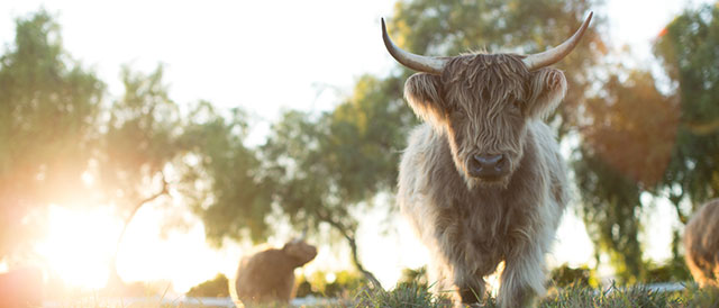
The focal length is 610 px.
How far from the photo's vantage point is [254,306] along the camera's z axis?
4.84 metres

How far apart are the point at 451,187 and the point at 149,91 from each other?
794 inches

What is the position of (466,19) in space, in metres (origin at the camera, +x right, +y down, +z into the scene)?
(2.99, -3.75, 17.03)

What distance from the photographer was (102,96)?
2184 centimetres

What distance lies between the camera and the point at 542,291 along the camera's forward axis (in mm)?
4695

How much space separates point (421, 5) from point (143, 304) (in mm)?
15895

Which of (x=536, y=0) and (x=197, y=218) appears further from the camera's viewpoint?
(x=197, y=218)

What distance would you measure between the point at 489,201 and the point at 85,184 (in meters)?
19.4

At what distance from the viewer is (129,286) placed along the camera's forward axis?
54.4 ft

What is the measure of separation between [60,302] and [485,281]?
11.1 ft

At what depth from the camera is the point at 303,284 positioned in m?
14.6

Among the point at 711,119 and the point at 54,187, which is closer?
the point at 711,119

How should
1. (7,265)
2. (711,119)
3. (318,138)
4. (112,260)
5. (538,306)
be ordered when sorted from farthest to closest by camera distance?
(112,260) → (318,138) → (711,119) → (7,265) → (538,306)

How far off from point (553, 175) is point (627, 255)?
36.5 feet

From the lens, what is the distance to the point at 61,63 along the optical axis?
21141 mm

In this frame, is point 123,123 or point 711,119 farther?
point 123,123

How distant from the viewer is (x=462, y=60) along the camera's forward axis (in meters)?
4.74

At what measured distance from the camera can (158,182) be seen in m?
23.0

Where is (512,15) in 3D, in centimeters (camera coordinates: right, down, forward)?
(437, -396, 1741)

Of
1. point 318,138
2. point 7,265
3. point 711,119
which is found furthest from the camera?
point 318,138

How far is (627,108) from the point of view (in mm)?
15547

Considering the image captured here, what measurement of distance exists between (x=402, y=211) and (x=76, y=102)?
58.3 feet

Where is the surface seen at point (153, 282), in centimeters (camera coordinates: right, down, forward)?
(-198, 124, 588)
